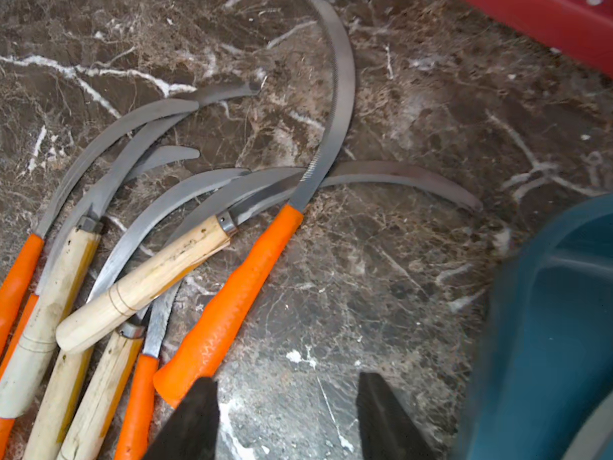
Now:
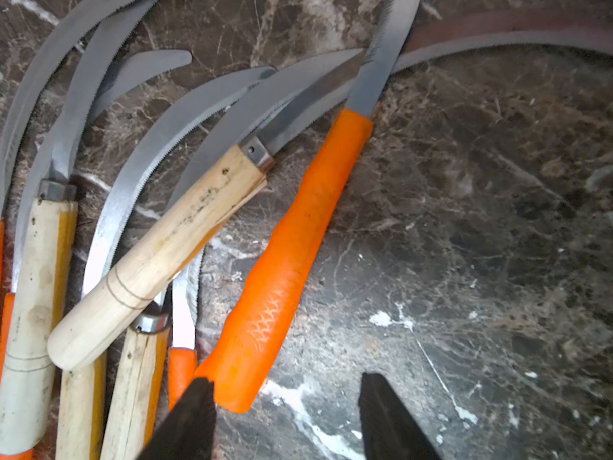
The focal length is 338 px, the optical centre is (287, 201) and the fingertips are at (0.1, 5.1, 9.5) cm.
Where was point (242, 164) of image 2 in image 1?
[215, 228]
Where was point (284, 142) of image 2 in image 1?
[246, 218]
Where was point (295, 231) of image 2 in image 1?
[243, 280]
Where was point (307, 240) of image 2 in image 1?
[250, 287]
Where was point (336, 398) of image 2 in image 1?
[254, 416]
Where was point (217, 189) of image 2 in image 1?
[195, 241]
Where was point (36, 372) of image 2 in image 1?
[39, 354]
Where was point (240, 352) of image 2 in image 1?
[189, 364]
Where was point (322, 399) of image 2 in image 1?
[243, 415]
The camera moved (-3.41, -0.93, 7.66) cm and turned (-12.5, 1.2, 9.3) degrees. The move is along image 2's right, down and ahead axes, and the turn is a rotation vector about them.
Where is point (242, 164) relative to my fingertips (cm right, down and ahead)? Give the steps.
Same point in image 1: (215, 228)
Lens distortion: small
Without the rotation = (215, 228) rotated by (12.5, -1.2, -9.3) degrees = (207, 166)
Disparity in x = 207 − 242 = -35 px
Pixels from centre = 207 − 287 = -80 px
Depth = (focal length × move right − pixels from centre × move ahead) ÷ disparity = (338 × (-3.41) − (-80) × 7.66) ÷ (-35) = (-1152.58 − (-612.8)) ÷ (-35) = -539.78 ÷ (-35) = 15.4 cm
Right of the camera ≈ -2.0 cm
Down from the camera ≈ -1.5 cm
From the fingertips = (right, down, depth) − fingertips = (-2.0, -1.5, 15.4) − (0.1, 5.1, 9.5) = (-2.1, -6.6, 5.9) cm
Would closing now pinch that exact spot? no
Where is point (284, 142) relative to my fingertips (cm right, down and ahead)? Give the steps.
Same point in image 1: (246, 218)
Lens distortion: small
Without the rotation = (246, 218) rotated by (12.5, -1.2, -9.3) degrees = (236, 151)
Disparity in x = 236 − 284 = -48 px
Pixels from centre = 236 − 287 = -51 px
Depth = (focal length × move right − pixels from centre × move ahead) ÷ disparity = (338 × (-3.41) − (-51) × 7.66) ÷ (-48) = (-1152.58 − (-390.66)) ÷ (-48) = -761.92 ÷ (-48) = 15.9 cm
Right of the camera ≈ -0.1 cm
Down from the camera ≈ -2.5 cm
From the fingertips = (right, down, depth) − fingertips = (-0.1, -2.5, 15.9) − (0.1, 5.1, 9.5) = (-0.2, -7.6, 6.4) cm
Would closing now pinch that exact spot? no
